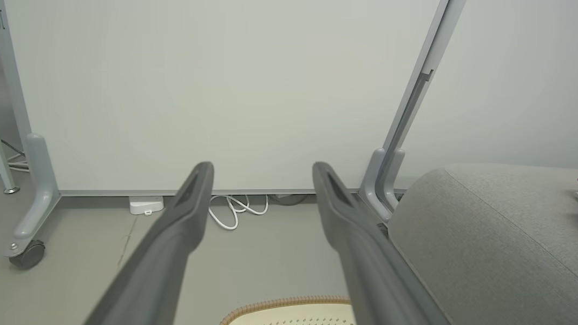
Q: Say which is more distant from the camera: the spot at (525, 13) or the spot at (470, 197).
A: spot at (525, 13)
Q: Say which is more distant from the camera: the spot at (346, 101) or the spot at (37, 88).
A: spot at (346, 101)
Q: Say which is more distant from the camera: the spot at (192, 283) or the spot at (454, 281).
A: spot at (192, 283)
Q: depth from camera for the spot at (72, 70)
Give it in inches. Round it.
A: 21
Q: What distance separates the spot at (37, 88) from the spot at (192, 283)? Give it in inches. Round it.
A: 22
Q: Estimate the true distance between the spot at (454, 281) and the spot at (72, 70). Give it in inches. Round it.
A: 35
